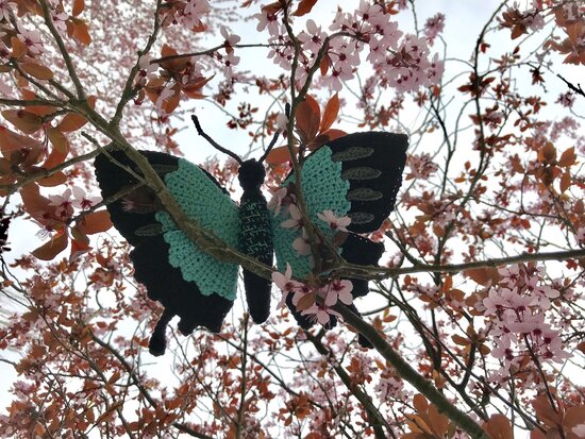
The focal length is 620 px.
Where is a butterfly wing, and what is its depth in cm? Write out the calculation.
Location: (345, 193)
Edge pixels: (289, 306), (383, 134)
Size in pixels = sqrt((383 - 289)^2 + (306 - 134)^2) = 196 px
Physical size: about 15.0 cm
Depth = focal length * physical size / size in pixels = 620 * 15.0 / 196 = 47.4 cm
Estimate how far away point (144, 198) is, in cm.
46.4
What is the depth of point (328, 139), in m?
0.465
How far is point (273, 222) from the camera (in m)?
0.495
